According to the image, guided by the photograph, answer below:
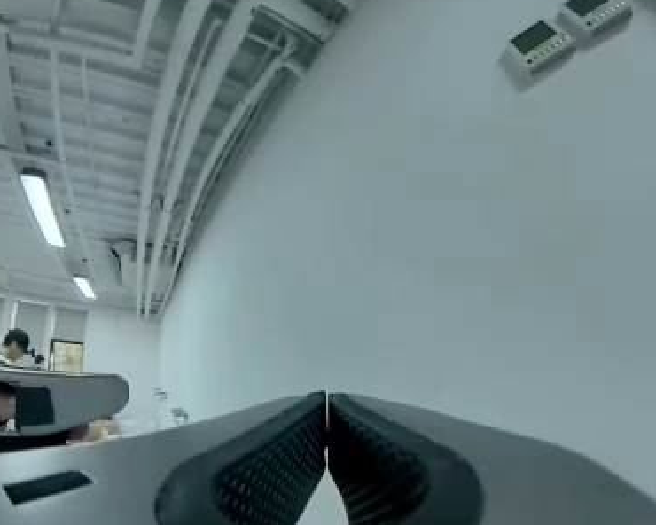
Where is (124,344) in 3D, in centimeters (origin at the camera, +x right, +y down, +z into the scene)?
(-386.0, 158.1, 426.5)

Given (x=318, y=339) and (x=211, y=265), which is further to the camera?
(x=211, y=265)

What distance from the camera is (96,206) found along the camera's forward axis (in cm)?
219.1

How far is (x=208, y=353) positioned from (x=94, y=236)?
2.65m

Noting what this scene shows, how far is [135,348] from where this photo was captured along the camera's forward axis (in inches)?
171.85

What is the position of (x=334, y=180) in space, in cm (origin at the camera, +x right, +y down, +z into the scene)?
(1.6, -21.3, 67.3)

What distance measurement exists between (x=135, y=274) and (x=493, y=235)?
4212 mm

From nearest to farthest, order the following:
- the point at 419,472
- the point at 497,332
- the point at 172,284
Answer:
the point at 419,472 → the point at 497,332 → the point at 172,284

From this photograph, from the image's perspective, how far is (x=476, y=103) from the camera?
374 mm

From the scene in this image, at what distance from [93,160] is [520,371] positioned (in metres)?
2.73

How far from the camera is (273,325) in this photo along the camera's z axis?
31.33 inches

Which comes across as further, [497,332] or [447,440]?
[497,332]

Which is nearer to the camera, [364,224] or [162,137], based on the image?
[364,224]

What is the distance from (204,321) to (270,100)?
4.410ft

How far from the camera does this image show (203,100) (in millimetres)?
1080

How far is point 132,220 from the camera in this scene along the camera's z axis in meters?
2.50

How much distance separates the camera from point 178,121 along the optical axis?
1.20 meters

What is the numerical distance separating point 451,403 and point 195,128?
1.53 meters

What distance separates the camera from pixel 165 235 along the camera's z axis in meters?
2.22

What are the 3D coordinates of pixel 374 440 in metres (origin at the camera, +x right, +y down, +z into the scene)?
(0.015, 0.055, 0.073)

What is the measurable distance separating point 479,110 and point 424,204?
183 millimetres

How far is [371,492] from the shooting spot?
73 millimetres

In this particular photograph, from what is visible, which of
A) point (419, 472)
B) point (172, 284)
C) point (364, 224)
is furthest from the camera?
point (172, 284)
